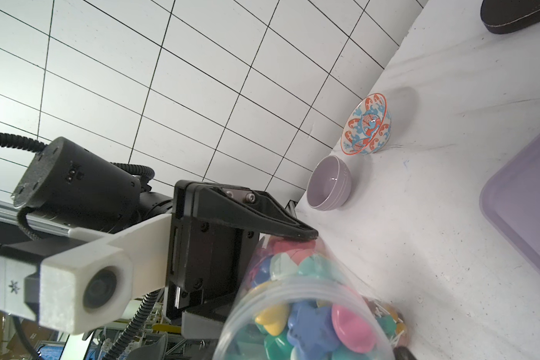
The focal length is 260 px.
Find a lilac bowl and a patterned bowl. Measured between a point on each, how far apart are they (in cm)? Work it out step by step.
Lilac bowl: pixel (338, 186), depth ≈ 51.7 cm
Patterned bowl: pixel (369, 142), depth ≈ 48.1 cm
Gap in the image plane ≈ 8.9 cm
Depth gap = 51.7 - 48.1 = 3.6 cm
Straight-line distance = sqrt(gap in the image plane^2 + depth gap^2) = sqrt(8.9^2 + 3.6^2) = 9.6 cm
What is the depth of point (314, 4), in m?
0.55
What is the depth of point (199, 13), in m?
0.51
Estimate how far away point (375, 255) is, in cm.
45.3
